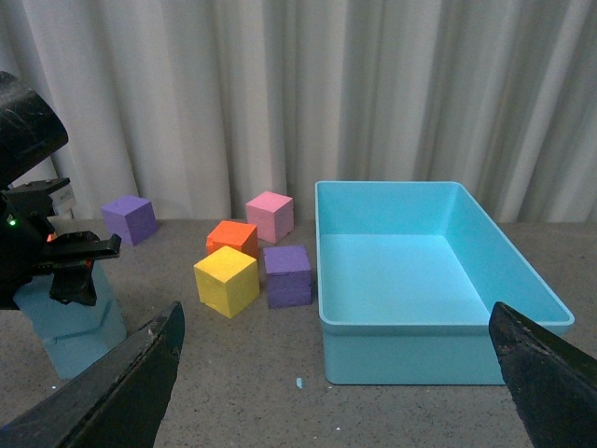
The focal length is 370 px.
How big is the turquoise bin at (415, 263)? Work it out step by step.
Physical size ≈ 27.9 cm
Edges: (318, 282), (544, 282)
Size in pixels = 544 - 318 = 226 px
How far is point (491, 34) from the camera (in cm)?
57.9
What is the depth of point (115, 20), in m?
0.570
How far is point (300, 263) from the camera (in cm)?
48.7
